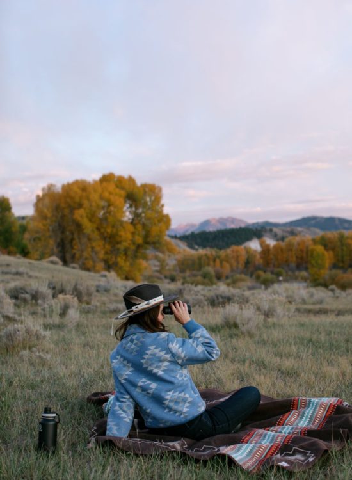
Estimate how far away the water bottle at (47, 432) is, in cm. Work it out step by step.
Edge pixels: (50, 407), (45, 452)
Actual span ≈ 33.1 cm
Apparent span = √((50 - 45)² + (452 - 407)²) = 45 px
Focal length ≈ 470 px
Depth = focal length · actual span / apparent span = 470 · 33.1 / 45 = 345.7 cm
